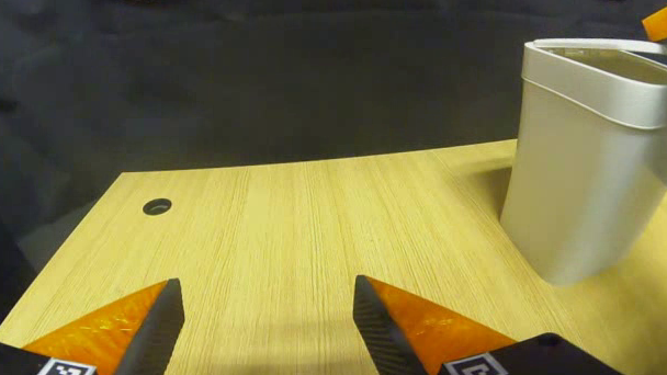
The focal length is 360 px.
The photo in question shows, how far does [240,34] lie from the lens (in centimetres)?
45.4

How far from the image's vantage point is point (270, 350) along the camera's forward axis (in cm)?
32.2

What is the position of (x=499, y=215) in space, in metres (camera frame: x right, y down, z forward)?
(0.258, 0.057, 0.501)

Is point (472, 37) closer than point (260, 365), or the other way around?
point (260, 365)

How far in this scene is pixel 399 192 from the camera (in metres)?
0.568

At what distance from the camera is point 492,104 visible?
0.596m

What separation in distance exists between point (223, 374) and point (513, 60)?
0.670 meters

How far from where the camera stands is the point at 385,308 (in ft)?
0.421

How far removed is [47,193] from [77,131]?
0.161 metres

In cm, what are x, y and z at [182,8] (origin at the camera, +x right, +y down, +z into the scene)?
(-21.2, -29.3, 41.1)

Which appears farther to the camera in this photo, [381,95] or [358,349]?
[381,95]

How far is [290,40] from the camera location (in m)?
0.472

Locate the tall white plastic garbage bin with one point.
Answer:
[589, 170]

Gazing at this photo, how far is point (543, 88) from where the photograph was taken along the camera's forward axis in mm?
317

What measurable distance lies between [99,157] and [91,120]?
0.091m

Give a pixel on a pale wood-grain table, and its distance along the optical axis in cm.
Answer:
[277,248], 46.3 cm

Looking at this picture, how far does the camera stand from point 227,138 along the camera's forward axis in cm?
57.9

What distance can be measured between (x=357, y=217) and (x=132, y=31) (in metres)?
0.473
